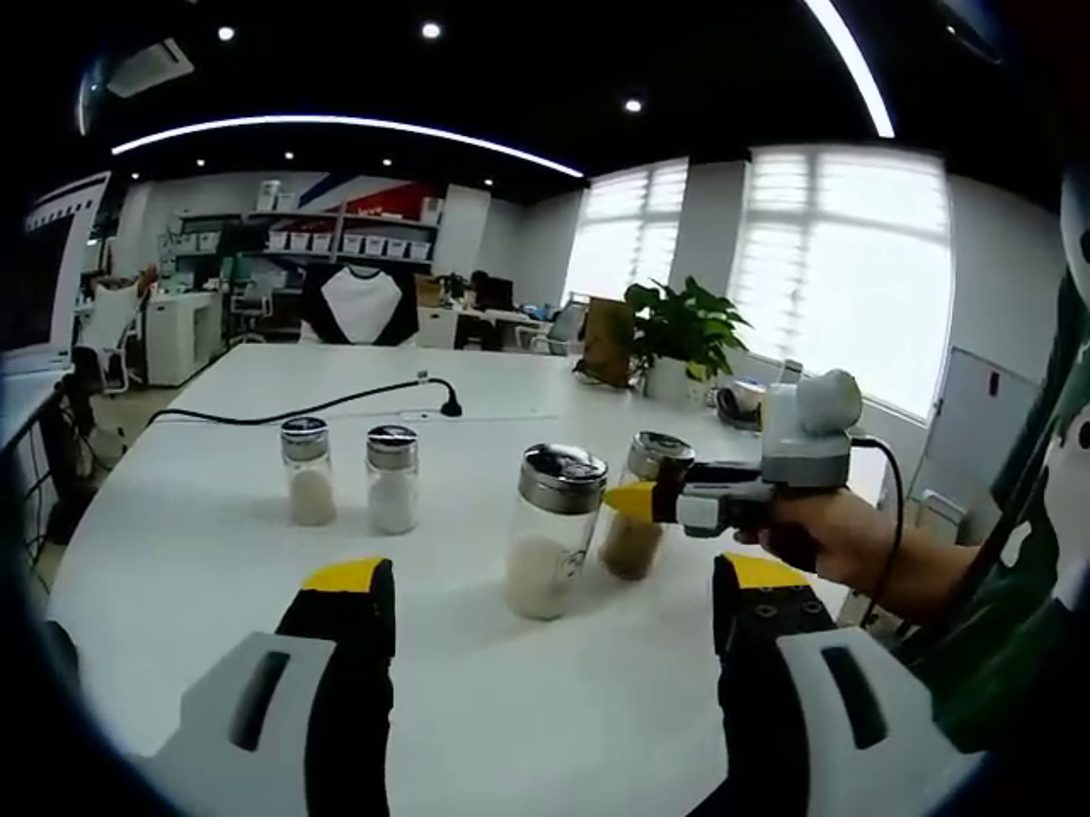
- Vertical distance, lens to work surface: 212 mm
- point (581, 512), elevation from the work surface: 100 mm
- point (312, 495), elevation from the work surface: 32 mm
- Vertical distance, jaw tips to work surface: 129 mm
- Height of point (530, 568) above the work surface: 50 mm
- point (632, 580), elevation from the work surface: 0 mm
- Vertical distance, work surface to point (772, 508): 123 mm
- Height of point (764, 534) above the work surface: 103 mm
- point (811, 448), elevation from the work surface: 165 mm
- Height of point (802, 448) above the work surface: 163 mm
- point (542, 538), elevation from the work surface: 77 mm
